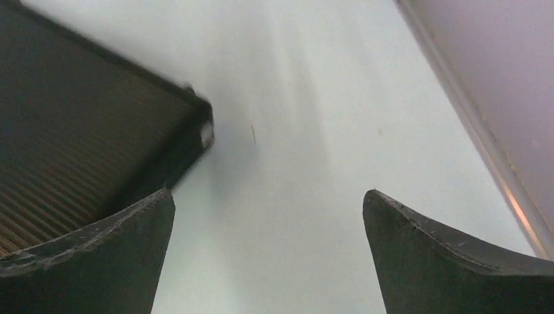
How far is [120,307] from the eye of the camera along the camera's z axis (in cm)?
9.6

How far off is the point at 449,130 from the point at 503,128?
0.092 m

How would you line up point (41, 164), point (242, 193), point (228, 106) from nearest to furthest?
point (41, 164) < point (242, 193) < point (228, 106)

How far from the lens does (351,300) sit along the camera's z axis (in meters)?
0.271

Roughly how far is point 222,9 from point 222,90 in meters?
0.148

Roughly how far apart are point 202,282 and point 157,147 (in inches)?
4.49

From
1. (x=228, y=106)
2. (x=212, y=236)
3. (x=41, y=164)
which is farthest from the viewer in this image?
(x=228, y=106)

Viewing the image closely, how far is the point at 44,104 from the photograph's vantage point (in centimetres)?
25.5

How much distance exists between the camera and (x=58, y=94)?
26.3 cm

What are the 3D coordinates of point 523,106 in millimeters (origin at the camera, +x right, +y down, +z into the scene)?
(287, -59, 389)

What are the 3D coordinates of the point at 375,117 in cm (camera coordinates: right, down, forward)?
(11.2, -4.4, 37.8)

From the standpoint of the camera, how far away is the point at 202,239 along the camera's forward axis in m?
0.282

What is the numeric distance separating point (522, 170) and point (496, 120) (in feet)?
0.231

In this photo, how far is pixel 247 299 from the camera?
0.262 m

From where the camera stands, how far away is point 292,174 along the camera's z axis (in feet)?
1.071

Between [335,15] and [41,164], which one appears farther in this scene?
[335,15]

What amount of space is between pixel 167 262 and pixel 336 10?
1.322 feet

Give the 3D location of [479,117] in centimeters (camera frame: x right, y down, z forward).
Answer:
(25.8, -5.1, 42.6)

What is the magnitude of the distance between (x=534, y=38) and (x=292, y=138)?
29.1 cm

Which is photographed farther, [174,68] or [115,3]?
[115,3]

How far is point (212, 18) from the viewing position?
0.435 metres

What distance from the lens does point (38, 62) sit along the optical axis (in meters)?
0.278

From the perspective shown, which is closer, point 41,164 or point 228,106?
point 41,164
